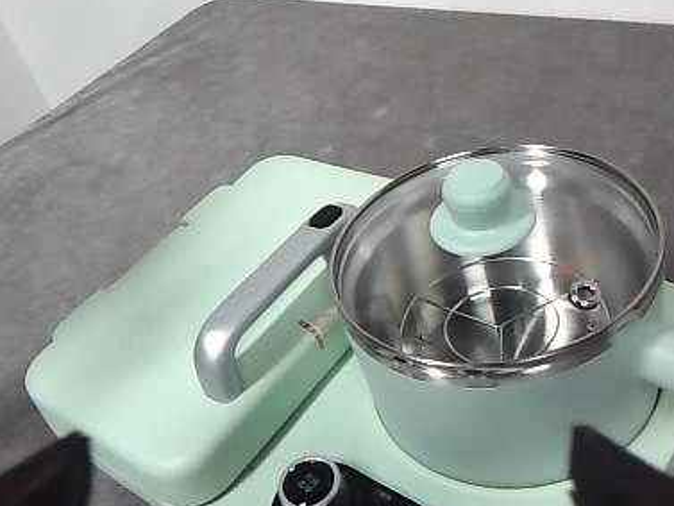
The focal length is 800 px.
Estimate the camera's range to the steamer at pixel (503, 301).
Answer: ~39.5 centimeters
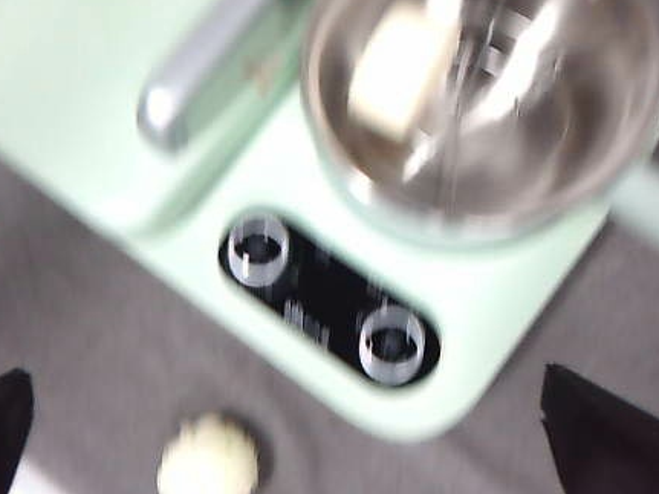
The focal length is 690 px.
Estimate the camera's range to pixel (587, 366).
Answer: ~41.7 centimeters
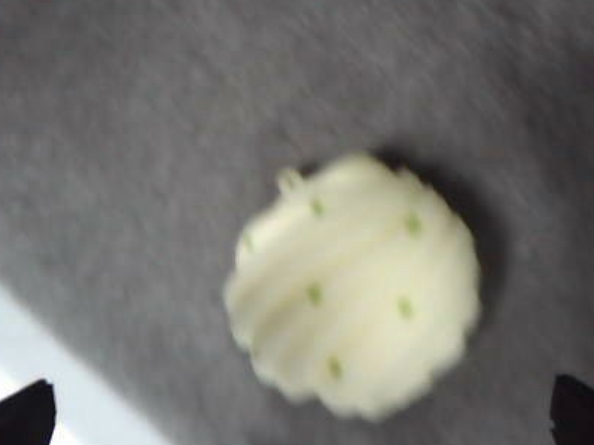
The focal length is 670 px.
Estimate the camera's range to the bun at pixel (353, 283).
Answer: ~14.4 centimeters
